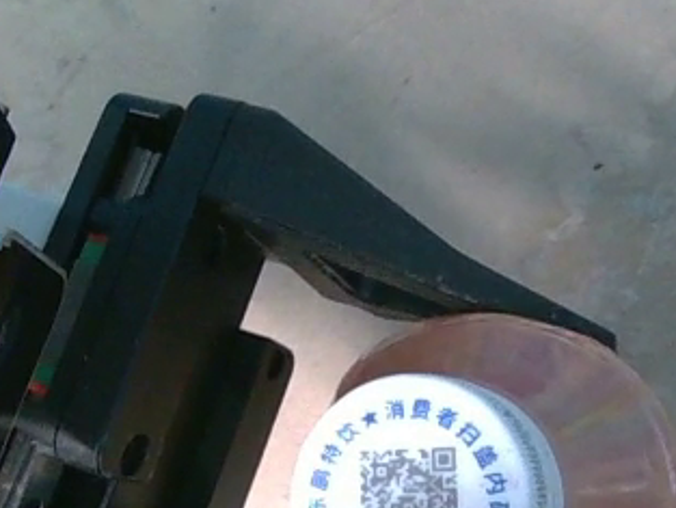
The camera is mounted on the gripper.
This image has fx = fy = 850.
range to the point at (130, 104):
16cm
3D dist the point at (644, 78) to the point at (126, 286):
21cm
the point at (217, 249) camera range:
16cm
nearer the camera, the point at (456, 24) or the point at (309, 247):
The point at (309, 247)
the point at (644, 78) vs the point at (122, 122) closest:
The point at (122, 122)
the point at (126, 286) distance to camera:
15cm
